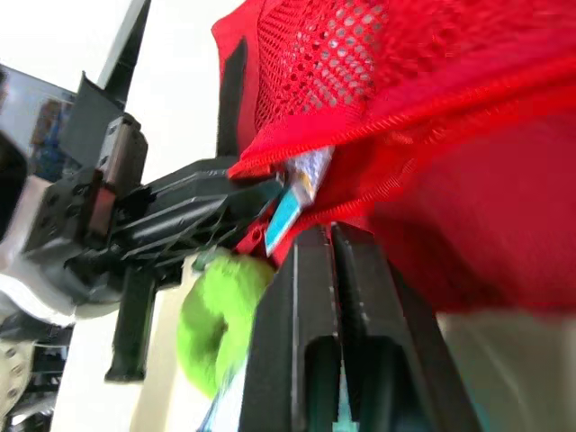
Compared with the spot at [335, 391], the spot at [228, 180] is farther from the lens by seven centimetres.
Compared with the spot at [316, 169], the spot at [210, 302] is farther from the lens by three centimetres.
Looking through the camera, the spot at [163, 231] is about thirteen centimetres away.
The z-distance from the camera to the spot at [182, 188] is thirteen centimetres.
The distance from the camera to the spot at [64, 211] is fourteen centimetres.
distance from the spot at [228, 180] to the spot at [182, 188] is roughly two centimetres
